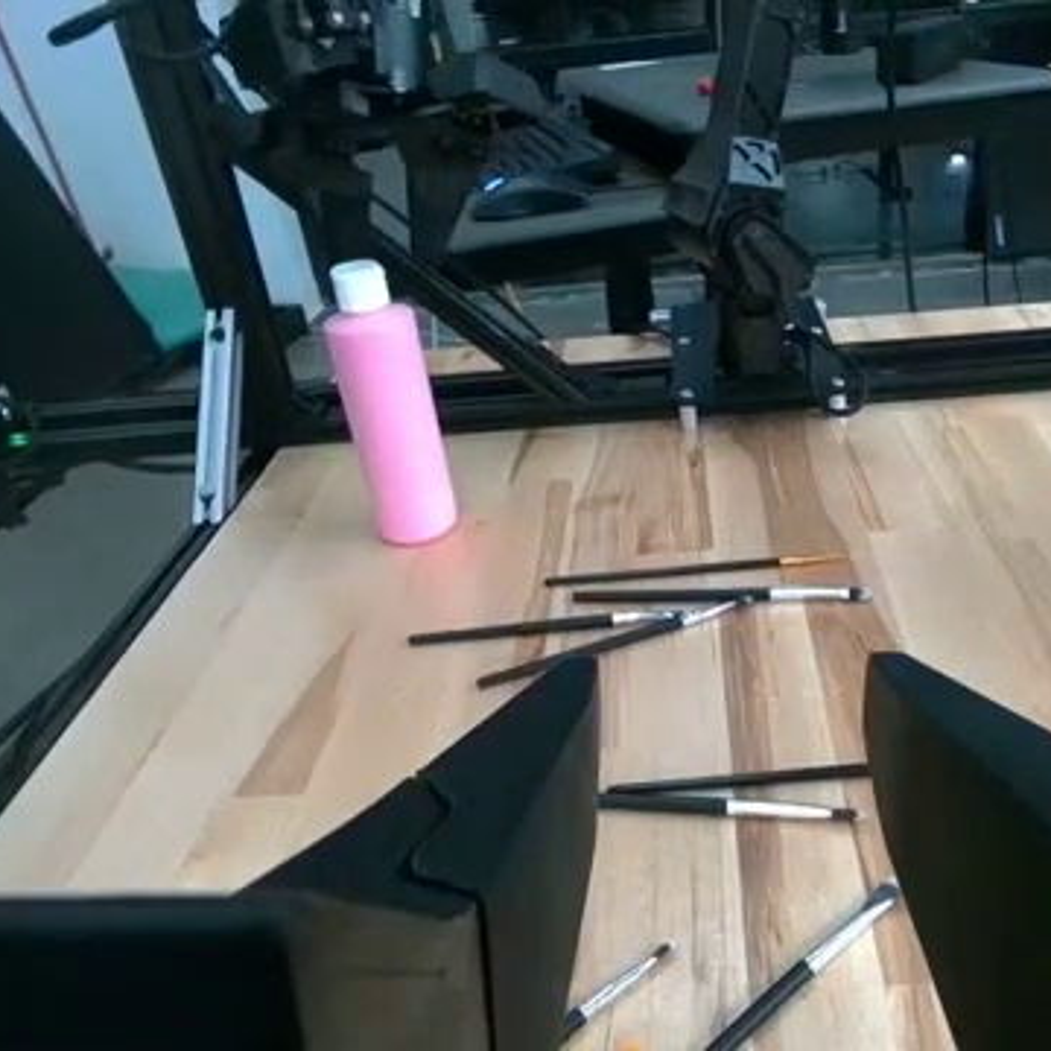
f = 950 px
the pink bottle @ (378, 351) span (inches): 6
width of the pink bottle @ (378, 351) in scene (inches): 2
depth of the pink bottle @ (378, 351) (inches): 20
